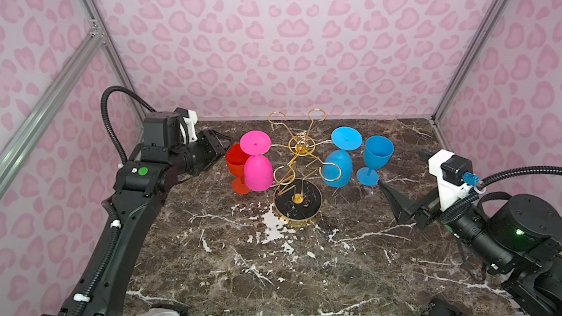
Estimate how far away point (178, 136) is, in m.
0.577
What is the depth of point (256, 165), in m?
0.807
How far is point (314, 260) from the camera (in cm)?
87.4
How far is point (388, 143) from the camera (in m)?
0.938
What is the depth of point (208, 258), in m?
0.881
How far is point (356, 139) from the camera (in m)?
0.760
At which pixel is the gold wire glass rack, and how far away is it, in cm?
(297, 198), 97.4 cm
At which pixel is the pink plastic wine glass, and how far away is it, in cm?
(258, 177), 86.6 cm
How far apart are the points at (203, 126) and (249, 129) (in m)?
0.183
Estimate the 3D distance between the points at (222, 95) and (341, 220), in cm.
63.2
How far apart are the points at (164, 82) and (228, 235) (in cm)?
60.8
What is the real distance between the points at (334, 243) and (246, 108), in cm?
62.1
